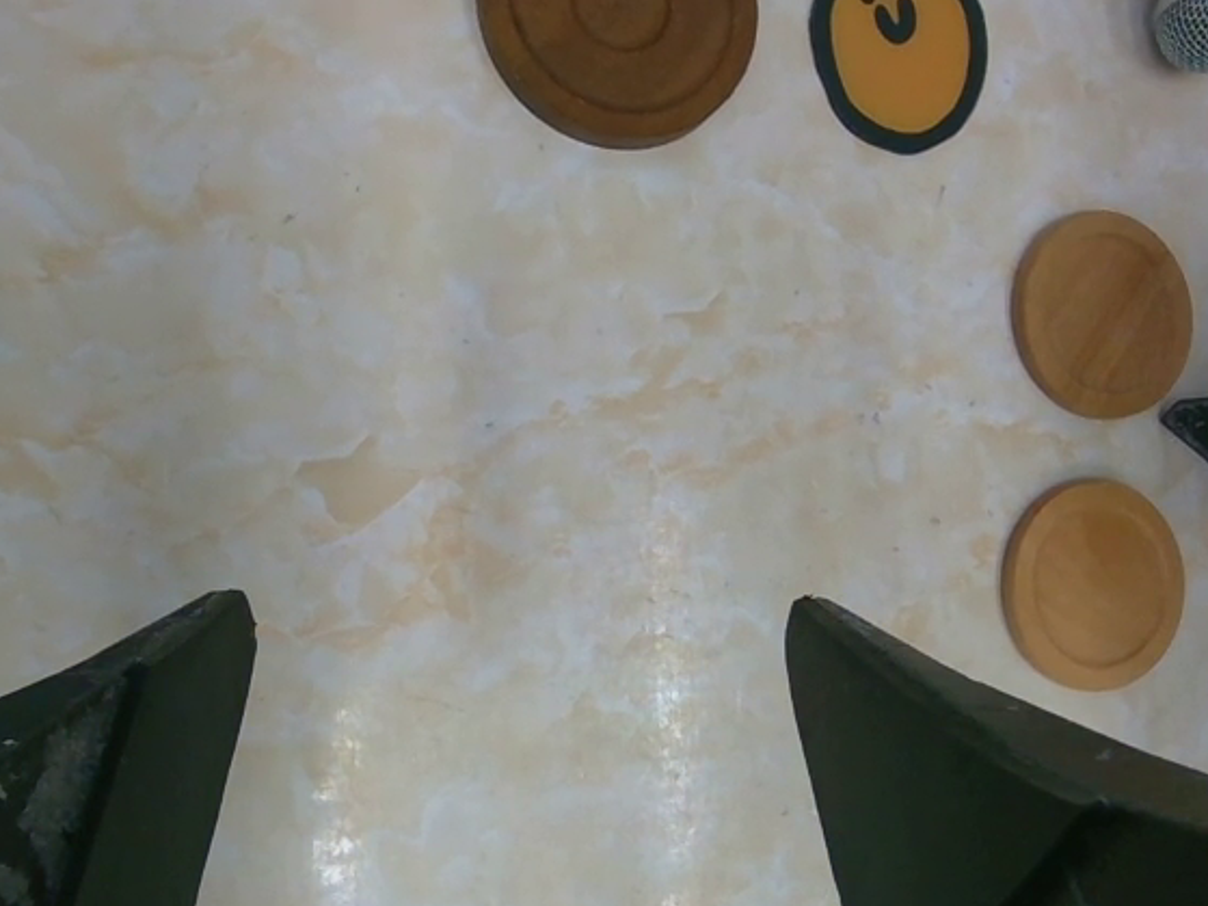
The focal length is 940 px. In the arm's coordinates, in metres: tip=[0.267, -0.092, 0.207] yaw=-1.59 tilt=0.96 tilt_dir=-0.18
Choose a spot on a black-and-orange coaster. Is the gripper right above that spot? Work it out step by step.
Black-and-orange coaster: at (895, 31)
Spot straight below the gripper: (392, 591)
Offset right in the image ≈ 0.204 m
Offset up in the image ≈ 0.232 m
Image right, in the arm's axes = (cos(yaw), sin(yaw)) = (cos(-1.59), sin(-1.59)) = (-0.019, -1.000)
Image up, in the arm's axes = (-sin(yaw), cos(yaw)) = (1.000, -0.019)
Move = offset right × image right + offset up × image up = 0.204 × (-0.019, -1.000) + 0.232 × (1.000, -0.019) = (0.228, -0.208) m
New position = tip + move = (0.267, -0.092) + (0.228, -0.208) = (0.495, -0.300) m
Distance to move = √(0.228² + (-0.208)²) = 0.309 m
Lined up (within 0.02 m)? 0.309 ≥ 0.02, so no
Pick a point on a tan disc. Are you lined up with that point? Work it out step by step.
Tan disc: at (1098, 286)
Spot straight below the gripper: (392, 591)
Offset right in the image ≈ 0.301 m
Offset up in the image ≈ 0.131 m
Image right, in the arm's axes = (cos(yaw), sin(yaw)) = (cos(-1.59), sin(-1.59)) = (-0.019, -1.000)
Image up, in the arm's axes = (-sin(yaw), cos(yaw)) = (1.000, -0.019)
Move = offset right × image right + offset up × image up = 0.301 × (-0.019, -1.000) + 0.131 × (1.000, -0.019) = (0.125, -0.303) m
New position = tip + move = (0.267, -0.092) + (0.125, -0.303) = (0.392, -0.395) m
Distance to move = √(0.125² + (-0.303)²) = 0.328 m
Lined up (within 0.02 m)? 0.328 ≥ 0.02, so no
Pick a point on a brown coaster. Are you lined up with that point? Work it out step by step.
Brown coaster: at (621, 57)
Spot straight below the gripper: (392, 591)
Offset right in the image ≈ 0.081 m
Offset up in the image ≈ 0.202 m
Image right, in the arm's axes = (cos(yaw), sin(yaw)) = (cos(-1.59), sin(-1.59)) = (-0.019, -1.000)
Image up, in the arm's axes = (-sin(yaw), cos(yaw)) = (1.000, -0.019)
Move = offset right × image right + offset up × image up = 0.081 × (-0.019, -1.000) + 0.202 × (1.000, -0.019) = (0.200, -0.085) m
New position = tip + move = (0.267, -0.092) + (0.200, -0.085) = (0.467, -0.177) m
Distance to move = √(0.200² + (-0.085)²) = 0.217 m
Lined up (within 0.02 m)? 0.217 ≥ 0.02, so no
